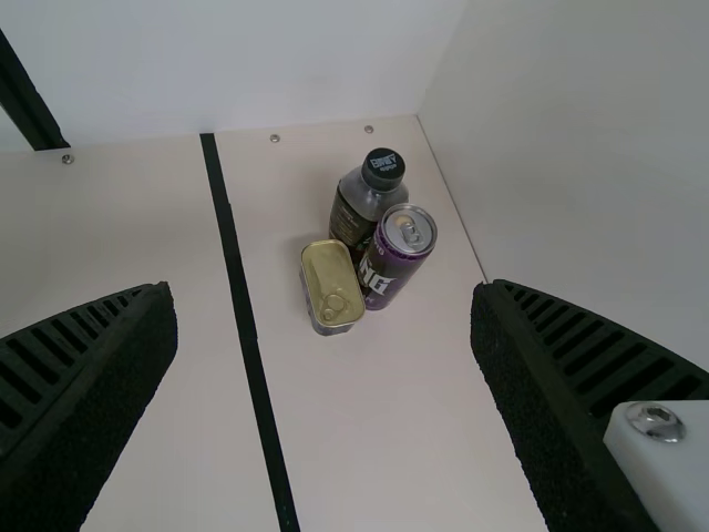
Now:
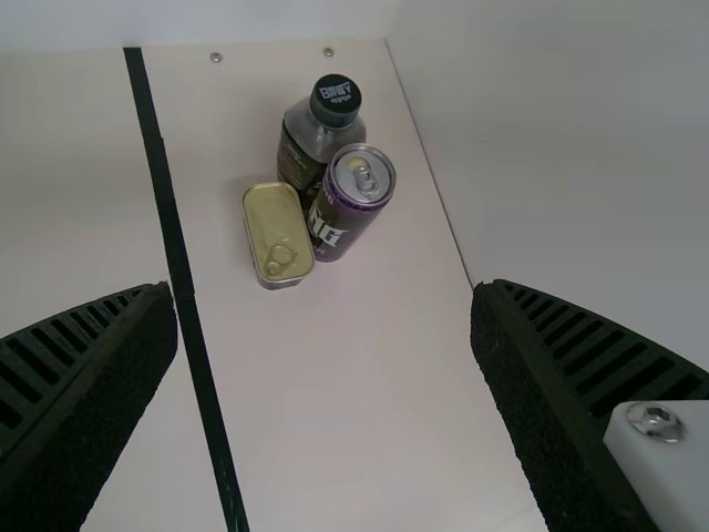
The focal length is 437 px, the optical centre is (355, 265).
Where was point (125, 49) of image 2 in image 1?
[201, 134]
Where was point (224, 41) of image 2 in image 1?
[281, 124]
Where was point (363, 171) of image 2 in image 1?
[409, 226]
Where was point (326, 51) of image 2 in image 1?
[367, 128]
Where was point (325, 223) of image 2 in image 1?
[375, 272]
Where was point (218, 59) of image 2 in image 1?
[277, 139]
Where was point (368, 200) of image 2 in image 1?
[414, 250]
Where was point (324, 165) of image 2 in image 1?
[373, 223]
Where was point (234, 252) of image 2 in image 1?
[291, 301]
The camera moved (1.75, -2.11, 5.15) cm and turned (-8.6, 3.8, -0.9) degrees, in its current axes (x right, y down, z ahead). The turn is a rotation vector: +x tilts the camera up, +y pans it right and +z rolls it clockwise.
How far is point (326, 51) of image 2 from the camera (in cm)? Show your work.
Match in image 1: (367, 128)
Lens distortion: small
Corrected for the turn = (367, 128) rotated by (8.6, -3.8, 0.9) degrees = (341, 52)
Parallax in x = 341 - 326 = 15 px
Pixels from centre = 341 - 355 = -14 px
Depth = (focal length × move right - pixels from centre × move ahead) / parallax = (437 × 1.75 - (-14) × 5.15) / 15 = (764.75 - (-72.1)) / 15 = 836.85 / 15 = 55.8 cm
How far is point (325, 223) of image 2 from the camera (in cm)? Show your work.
Match in image 1: (375, 272)
Lens distortion: small
Corrected for the turn = (375, 272) rotated by (8.6, -3.8, 0.9) degrees = (346, 206)
Parallax in x = 346 - 325 = 21 px
Pixels from centre = 346 - 355 = -9 px
Depth = (focal length × move right - pixels from centre × move ahead) / parallax = (437 × 1.75 - (-9) × 5.15) / 21 = (764.75 - (-46.35)) / 21 = 811.1 / 21 = 38.6 cm
